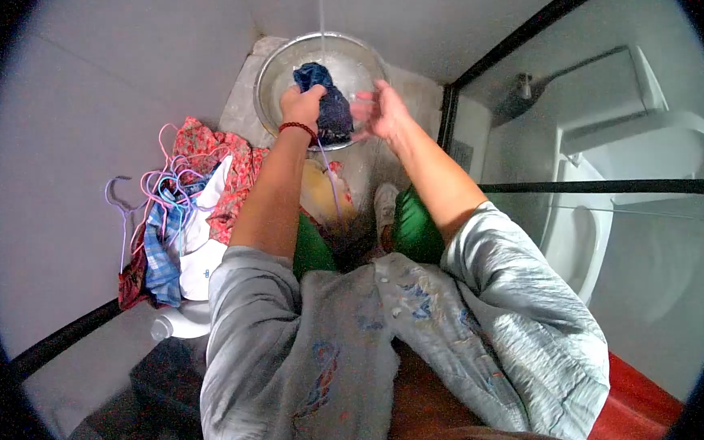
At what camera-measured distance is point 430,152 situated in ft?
1.086

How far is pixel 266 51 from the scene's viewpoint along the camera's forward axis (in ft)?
2.246

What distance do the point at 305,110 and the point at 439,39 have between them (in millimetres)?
740

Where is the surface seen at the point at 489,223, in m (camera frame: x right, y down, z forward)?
(0.166, 0.005, 0.268)

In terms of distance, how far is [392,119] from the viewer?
0.350 metres

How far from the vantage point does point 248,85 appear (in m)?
0.682

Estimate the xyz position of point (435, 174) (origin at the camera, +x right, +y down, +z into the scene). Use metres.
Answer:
(0.116, -0.063, 0.329)

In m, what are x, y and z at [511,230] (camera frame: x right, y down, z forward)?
(0.194, 0.015, 0.258)

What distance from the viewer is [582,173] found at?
400 millimetres

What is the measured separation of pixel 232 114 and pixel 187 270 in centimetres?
50.6

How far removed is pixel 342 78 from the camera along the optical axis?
0.678 meters

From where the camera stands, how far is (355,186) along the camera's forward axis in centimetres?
75.8

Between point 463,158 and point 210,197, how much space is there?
819mm

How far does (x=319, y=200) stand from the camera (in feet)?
2.268

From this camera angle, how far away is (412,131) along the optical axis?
0.338 m

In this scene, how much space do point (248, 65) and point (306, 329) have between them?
85.5 centimetres
